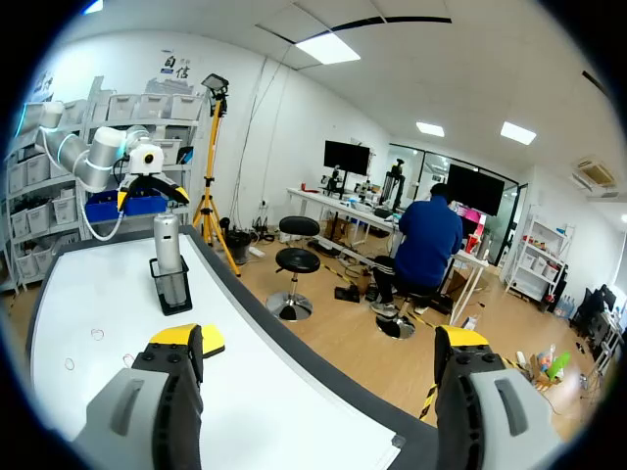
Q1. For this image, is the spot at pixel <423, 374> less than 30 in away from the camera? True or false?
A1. false

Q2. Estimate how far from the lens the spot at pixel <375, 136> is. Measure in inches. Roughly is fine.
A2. It's 185 in away.

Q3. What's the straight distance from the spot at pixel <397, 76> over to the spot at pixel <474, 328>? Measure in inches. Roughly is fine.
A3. Looks like 130 in.

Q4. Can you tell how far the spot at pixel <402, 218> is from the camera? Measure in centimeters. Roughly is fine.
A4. I'd say 145 cm.

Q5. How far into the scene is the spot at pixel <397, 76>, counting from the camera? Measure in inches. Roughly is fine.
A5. The spot at pixel <397, 76> sits about 81 in away.

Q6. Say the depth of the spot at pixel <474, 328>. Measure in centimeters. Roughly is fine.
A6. I'd estimate 160 cm.

